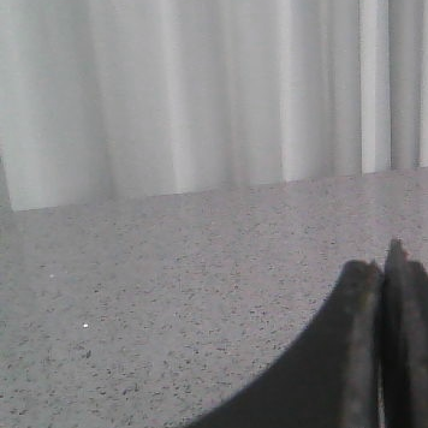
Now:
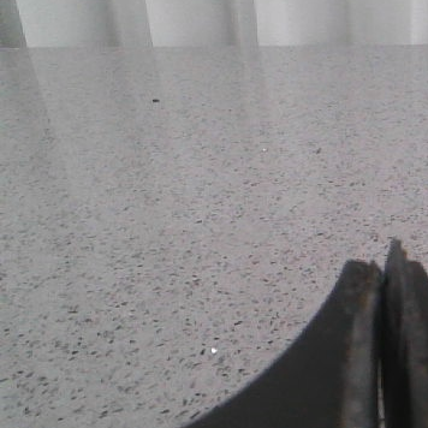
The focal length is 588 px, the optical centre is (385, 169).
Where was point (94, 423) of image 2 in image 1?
out of view
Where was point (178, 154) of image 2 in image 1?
out of view
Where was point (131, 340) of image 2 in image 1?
out of view
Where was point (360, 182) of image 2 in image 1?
[132, 387]
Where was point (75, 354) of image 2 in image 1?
out of view
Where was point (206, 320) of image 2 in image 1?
out of view
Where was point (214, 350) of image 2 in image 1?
out of view
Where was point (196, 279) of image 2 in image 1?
out of view
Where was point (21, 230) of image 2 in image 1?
out of view
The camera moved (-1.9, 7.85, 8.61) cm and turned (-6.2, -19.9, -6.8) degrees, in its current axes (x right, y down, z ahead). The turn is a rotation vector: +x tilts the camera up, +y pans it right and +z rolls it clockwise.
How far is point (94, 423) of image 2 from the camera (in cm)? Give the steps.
Match in image 1: out of view, so can't triangulate
Depth by eye ≈ 19.4 cm
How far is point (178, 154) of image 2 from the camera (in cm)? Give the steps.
Match in image 1: out of view, so can't triangulate
Depth by eye ≈ 40.2 cm
